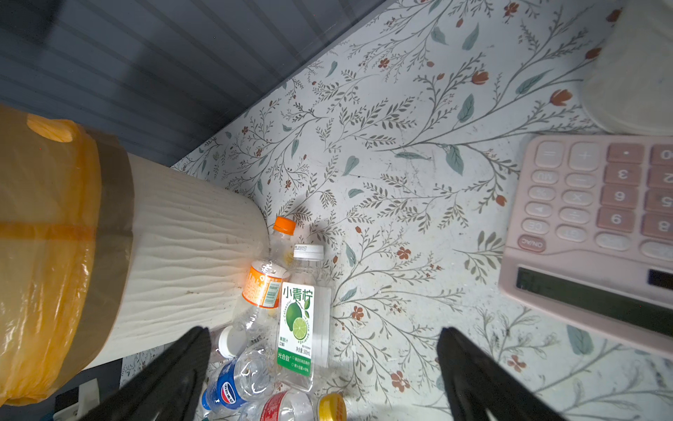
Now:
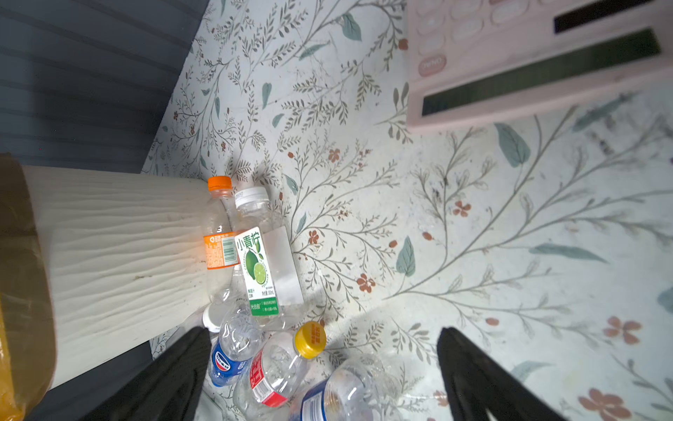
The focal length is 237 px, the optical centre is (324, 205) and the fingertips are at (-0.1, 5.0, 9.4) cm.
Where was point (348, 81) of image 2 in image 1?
[438, 200]
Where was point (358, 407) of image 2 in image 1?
out of view
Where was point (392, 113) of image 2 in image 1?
[473, 249]
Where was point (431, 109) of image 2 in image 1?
[524, 284]
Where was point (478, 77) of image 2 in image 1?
[573, 280]
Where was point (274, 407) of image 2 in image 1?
out of view
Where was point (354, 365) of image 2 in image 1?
out of view
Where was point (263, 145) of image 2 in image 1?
[331, 206]
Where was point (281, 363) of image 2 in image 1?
out of view
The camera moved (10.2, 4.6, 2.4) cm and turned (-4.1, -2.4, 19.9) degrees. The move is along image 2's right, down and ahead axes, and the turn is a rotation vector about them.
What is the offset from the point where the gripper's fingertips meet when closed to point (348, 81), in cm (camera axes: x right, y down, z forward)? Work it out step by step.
In image 1: (438, 200)
Lens distortion: small
Corrected for the turn = (438, 200) rotated by (4.1, 2.4, -19.9) degrees = (440, 141)
Parallax in x = 440 - 348 = 92 px
Pixels from centre = 440 - 324 = 116 px
Depth = (focal length × move right - pixels from centre × move ahead) / parallax = (237 × 10.2 - 116 × 2.4) / 92 = (2417.4 - 278.4) / 92 = 2139 / 92 = 23.2 cm
Right of the camera ≈ 2.4 cm
Down from the camera ≈ -11.5 cm
From the fingertips = (right, down, depth) - fingertips = (2.4, -11.5, 23.2) - (-0.1, 5.0, 9.4) = (2.5, -16.5, 13.8) cm
If I closed now, would that point be between the fingertips? no
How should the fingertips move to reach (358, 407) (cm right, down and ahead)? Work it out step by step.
In image 1: out of view, so can't triangulate
Estimated depth ≈ 18.9 cm
Right of the camera ≈ 2.8 cm
Down from the camera ≈ 15.1 cm
From the fingertips = (right, down, depth) - fingertips = (2.8, 15.1, 18.9) - (-0.1, 5.0, 9.4) = (2.9, 10.1, 9.5) cm
If I closed now, would that point be between the fingertips? no
